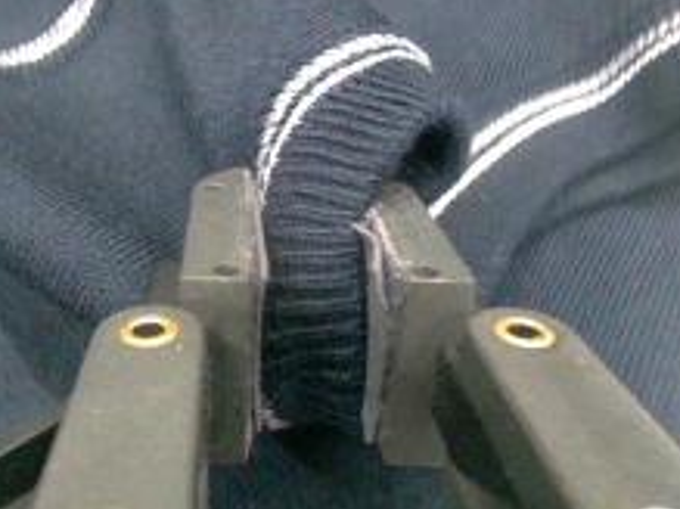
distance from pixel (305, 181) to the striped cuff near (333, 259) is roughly 0.014 m
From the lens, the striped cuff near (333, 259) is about 0.098 m away.
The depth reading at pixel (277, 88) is 0.120 m.
